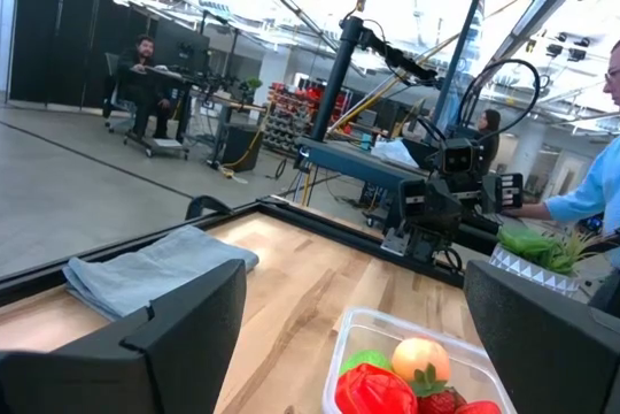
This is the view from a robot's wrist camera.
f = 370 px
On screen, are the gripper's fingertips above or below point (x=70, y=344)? above
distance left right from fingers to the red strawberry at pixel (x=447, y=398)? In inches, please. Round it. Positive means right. +4
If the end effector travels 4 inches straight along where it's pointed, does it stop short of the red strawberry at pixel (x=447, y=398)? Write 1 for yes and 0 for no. 1
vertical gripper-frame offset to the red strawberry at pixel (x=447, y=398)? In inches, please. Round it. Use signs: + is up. -8
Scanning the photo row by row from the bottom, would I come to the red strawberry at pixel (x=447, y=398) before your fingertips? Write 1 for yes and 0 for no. 1
